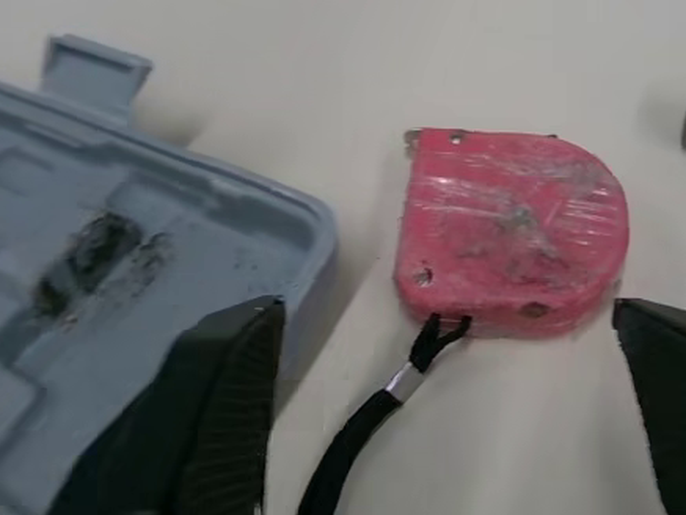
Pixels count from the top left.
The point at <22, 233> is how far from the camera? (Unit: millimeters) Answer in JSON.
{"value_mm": 179}
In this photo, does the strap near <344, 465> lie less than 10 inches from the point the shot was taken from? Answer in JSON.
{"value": true}
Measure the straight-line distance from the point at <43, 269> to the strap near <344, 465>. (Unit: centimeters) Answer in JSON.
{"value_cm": 9.2}
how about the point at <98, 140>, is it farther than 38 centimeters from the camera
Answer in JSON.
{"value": false}
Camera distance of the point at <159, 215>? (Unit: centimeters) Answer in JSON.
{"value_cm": 17.9}
